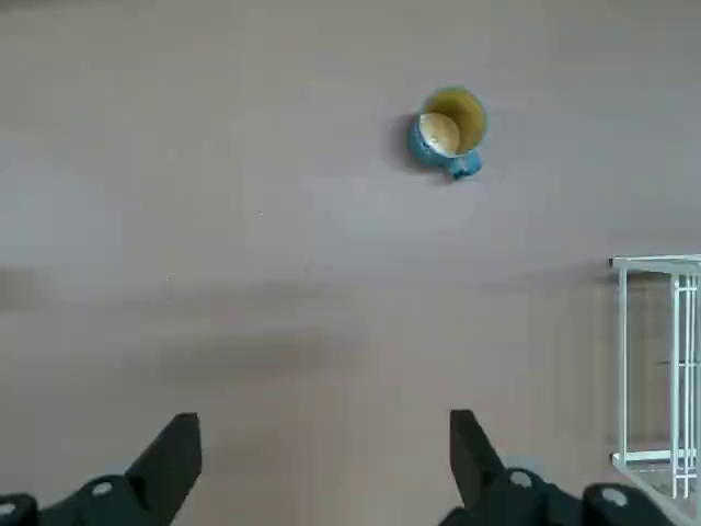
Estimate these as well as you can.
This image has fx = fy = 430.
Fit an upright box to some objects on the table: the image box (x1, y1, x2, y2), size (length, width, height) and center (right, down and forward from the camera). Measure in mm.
- blue mug: [409, 87, 486, 180]; [100, 91, 71]; [127, -165, 548] mm

